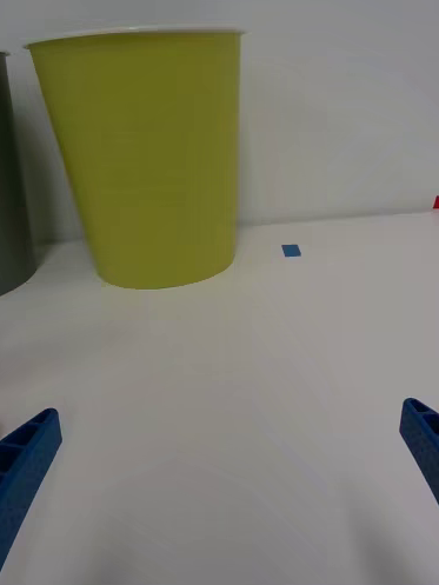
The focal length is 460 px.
<question>How far off is point [134, 372] from whoever took this picture?</question>
<answer>34.3 centimeters.</answer>
<question>Quick one: depth of point [168, 358]?</question>
<answer>35.7 centimeters.</answer>
<question>Measure how far point [293, 42] and point [160, 425] are from each other.</question>
<answer>45.3 centimeters.</answer>
<question>How far are point [134, 372] and point [308, 213] from each other?</question>
<answer>37.5 centimeters.</answer>
